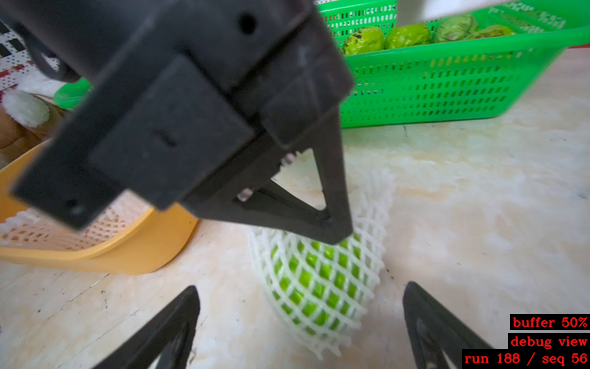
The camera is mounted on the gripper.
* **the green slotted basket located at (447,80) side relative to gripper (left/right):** right
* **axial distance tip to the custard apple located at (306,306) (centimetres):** 1.4
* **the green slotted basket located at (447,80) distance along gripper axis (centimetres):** 17.8
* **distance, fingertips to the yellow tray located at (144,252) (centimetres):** 14.6
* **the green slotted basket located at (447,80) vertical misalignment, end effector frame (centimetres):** up 7.9
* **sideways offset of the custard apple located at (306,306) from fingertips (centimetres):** right 0.5
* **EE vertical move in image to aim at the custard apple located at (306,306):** down
